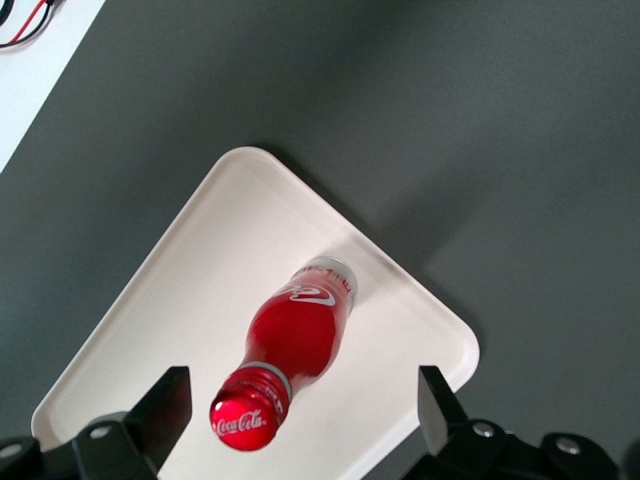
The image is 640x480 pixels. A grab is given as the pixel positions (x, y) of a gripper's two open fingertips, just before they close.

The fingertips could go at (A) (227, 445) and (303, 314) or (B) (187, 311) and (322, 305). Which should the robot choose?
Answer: A

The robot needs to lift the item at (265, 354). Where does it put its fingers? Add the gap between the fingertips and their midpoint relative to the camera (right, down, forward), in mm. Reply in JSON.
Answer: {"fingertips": [[242, 326], [322, 410]], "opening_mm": 52, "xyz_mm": [-19, 57, 171]}

